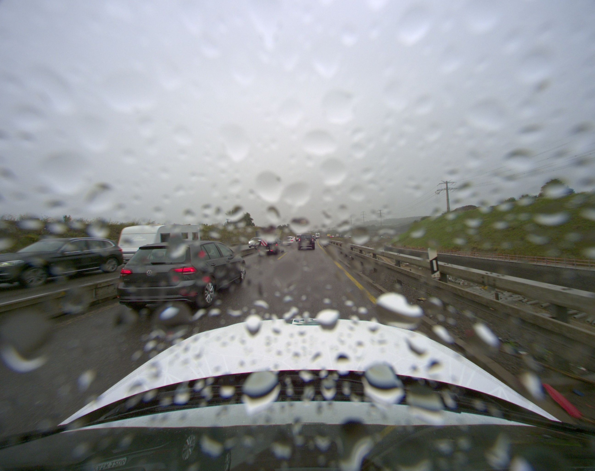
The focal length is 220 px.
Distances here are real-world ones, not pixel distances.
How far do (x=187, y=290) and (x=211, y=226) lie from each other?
55.9m

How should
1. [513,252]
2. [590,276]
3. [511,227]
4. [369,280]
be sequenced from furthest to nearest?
[511,227] → [513,252] → [590,276] → [369,280]

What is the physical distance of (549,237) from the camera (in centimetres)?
4468

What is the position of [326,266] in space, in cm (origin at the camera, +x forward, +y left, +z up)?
(1054, -120, -151)

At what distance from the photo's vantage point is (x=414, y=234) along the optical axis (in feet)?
13.5

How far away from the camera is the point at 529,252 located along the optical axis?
44.5 m

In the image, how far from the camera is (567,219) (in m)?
45.9

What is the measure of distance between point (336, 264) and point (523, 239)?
6276 cm

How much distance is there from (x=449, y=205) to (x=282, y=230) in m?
13.7

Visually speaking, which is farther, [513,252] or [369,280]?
[513,252]

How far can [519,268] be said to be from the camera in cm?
4244

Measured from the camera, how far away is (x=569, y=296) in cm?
3355

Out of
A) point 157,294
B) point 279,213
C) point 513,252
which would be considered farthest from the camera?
point 513,252

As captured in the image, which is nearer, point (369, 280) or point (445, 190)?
point (445, 190)

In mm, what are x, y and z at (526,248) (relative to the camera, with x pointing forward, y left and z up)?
(46495, -46979, -3010)

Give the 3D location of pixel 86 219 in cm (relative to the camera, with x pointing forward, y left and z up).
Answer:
(2377, 2302, 151)

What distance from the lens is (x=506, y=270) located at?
1788 inches

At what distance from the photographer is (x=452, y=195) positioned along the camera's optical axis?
3.83 m

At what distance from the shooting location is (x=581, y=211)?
4543 centimetres

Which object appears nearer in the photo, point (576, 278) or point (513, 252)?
point (576, 278)

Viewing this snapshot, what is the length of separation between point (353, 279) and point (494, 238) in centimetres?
7214

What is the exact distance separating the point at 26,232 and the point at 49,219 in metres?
3.08

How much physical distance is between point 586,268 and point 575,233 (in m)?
14.4
